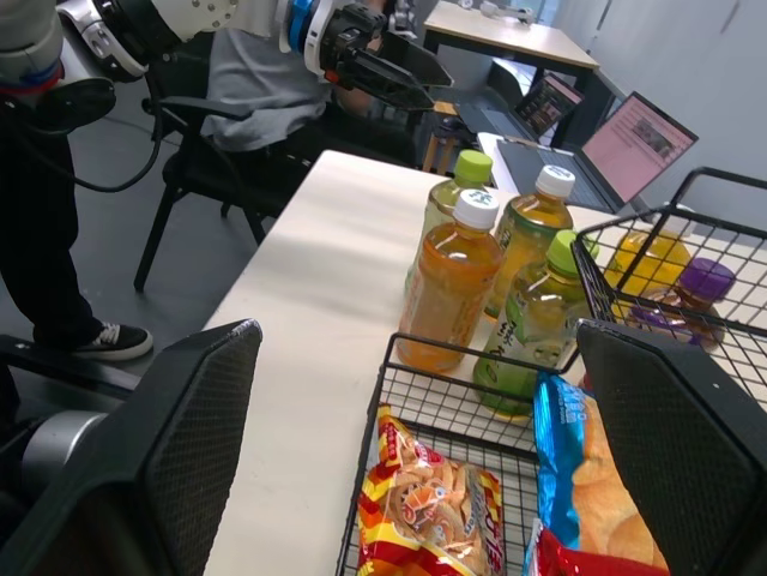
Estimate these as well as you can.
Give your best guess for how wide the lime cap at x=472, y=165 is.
29 mm
